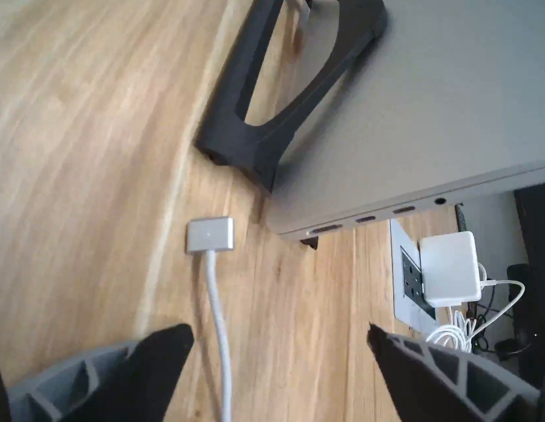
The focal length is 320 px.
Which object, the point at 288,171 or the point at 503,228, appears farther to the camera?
the point at 503,228

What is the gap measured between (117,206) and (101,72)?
50 mm

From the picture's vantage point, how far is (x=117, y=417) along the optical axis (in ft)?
0.219

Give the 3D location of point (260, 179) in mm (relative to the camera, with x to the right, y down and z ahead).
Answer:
(-6, -15, 152)

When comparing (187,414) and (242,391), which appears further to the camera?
(242,391)

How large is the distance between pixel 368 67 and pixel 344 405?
205 mm

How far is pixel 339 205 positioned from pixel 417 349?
6.0cm

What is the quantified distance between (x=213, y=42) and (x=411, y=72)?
0.329ft

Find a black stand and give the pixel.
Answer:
(266, 77)

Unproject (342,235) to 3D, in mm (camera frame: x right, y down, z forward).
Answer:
(55, 18, 246)

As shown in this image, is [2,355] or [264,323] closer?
[2,355]

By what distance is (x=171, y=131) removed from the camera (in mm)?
132

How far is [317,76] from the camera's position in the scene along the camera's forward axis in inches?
6.38

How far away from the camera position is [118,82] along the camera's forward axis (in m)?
0.116

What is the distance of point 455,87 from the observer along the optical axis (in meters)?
0.119

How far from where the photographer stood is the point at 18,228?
7.9cm

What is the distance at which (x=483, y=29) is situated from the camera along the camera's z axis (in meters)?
0.125

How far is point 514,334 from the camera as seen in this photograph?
0.856 m
